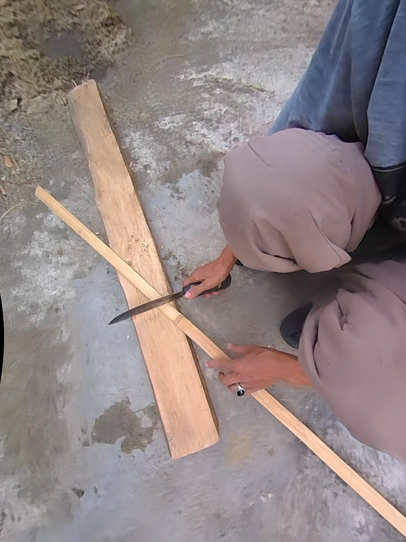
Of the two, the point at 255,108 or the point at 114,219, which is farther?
the point at 255,108

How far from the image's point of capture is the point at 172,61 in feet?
2.47

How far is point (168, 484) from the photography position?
18.68 inches

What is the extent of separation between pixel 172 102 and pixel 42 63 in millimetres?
511

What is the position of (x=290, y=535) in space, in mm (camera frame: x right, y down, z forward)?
(194, 588, 444)

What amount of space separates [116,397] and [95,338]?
163mm

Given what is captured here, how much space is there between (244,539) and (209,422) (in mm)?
271

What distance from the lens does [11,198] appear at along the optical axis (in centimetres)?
64.9

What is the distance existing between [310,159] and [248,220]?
0.203 ft

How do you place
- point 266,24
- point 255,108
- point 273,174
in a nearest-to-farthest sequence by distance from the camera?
point 273,174 < point 255,108 < point 266,24

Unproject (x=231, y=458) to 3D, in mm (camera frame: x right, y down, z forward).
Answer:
(68, 453, 483)

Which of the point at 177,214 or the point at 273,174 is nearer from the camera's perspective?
the point at 273,174

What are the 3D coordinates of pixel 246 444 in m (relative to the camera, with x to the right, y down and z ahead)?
(0.107, 0.422, 0.487)

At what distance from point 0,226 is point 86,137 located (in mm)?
392

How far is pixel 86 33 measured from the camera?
783 mm

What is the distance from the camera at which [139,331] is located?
1.651 ft

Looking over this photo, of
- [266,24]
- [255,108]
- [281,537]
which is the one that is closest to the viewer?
[281,537]

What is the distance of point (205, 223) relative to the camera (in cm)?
61.5

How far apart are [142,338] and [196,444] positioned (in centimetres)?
26.0

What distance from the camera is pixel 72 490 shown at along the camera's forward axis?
1.572 feet

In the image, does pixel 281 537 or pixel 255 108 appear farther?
pixel 255 108

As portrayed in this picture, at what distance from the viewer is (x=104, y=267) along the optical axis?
1.950ft

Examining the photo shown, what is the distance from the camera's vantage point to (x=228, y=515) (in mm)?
456
